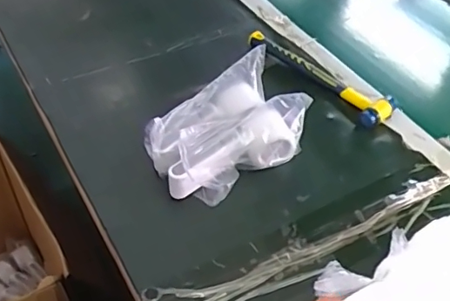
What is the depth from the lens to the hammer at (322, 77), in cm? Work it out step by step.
Edges: (248, 42), (391, 115)
Physical span across the line of sight ~ 23.3 cm
Span in pixels = sqrt((391 - 248)**2 + (115 - 42)**2) = 161 px
Focal length ~ 500 px
Distance = focal length * physical span / span in pixels = 500 * 23.3 / 161 = 72.4 cm
